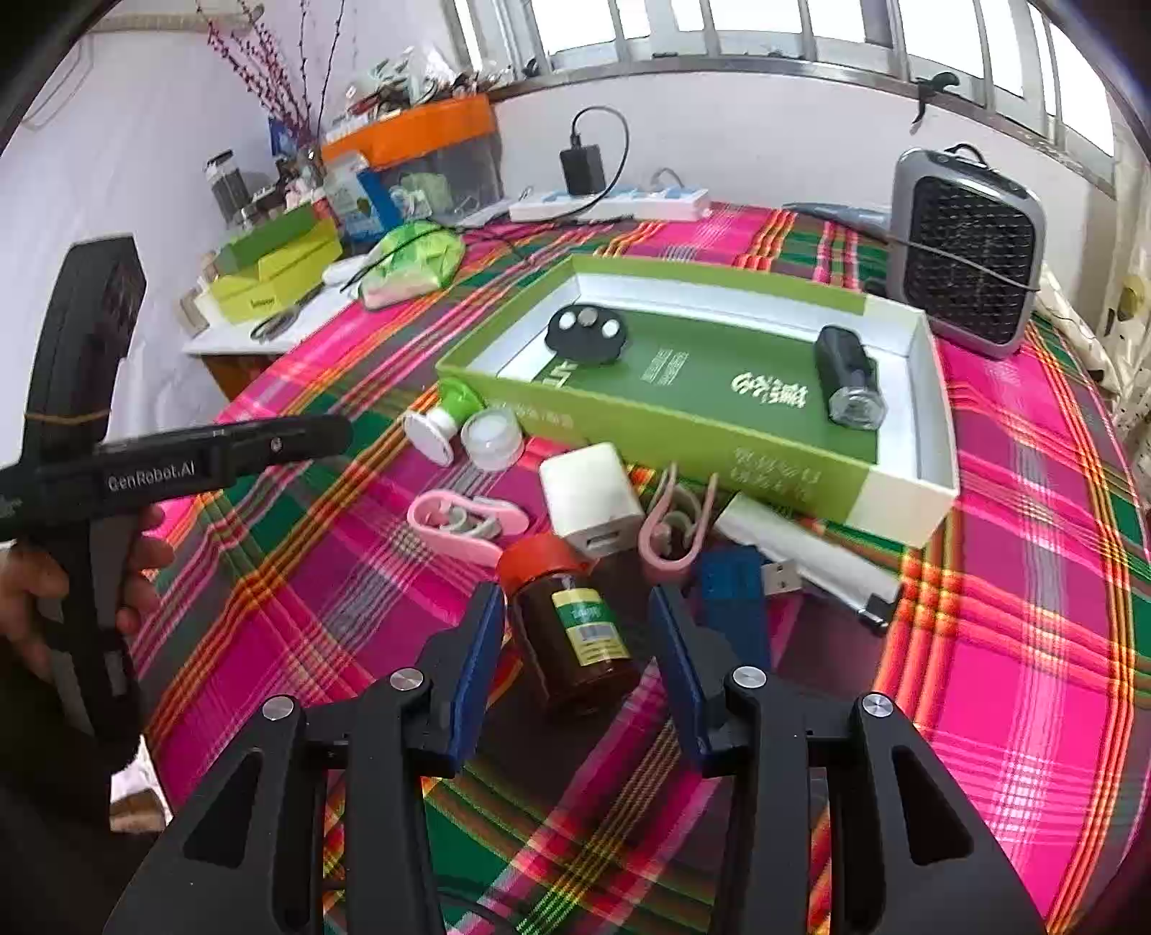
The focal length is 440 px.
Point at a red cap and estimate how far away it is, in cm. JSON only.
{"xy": [536, 560], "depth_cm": 13.6}
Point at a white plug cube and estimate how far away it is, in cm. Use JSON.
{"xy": [588, 499], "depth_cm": 16.0}
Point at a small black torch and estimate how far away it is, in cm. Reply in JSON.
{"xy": [849, 376], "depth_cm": 17.4}
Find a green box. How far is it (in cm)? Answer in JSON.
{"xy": [907, 495], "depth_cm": 12.3}
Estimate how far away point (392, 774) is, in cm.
5.2
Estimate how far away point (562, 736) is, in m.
0.12
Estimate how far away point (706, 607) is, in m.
0.13
